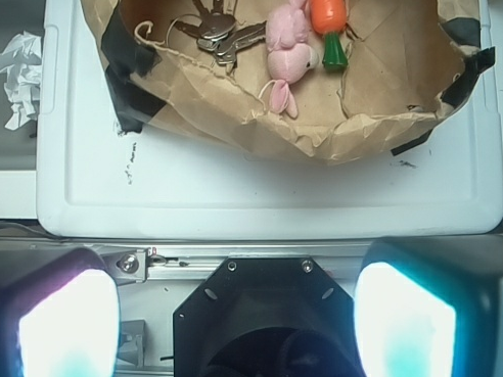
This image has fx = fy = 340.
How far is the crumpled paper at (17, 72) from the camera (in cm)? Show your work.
True size ≈ 9.4 cm
Edge pixels: (17, 34), (17, 128)
Size in pixels = 128 - 34 = 94 px
Depth = focal length * true size / size in pixels = 340 * 9.4 / 94 = 34.0 cm
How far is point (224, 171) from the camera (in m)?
0.29
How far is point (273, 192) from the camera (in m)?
0.29
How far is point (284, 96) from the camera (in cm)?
27.2
